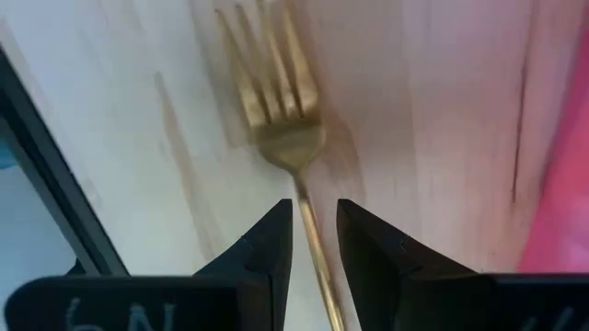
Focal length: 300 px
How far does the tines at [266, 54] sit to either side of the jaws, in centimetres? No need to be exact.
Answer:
left 2
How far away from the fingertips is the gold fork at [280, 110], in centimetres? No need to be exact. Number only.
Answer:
4
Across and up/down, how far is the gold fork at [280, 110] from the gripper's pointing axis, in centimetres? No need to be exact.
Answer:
left 2 / up 4
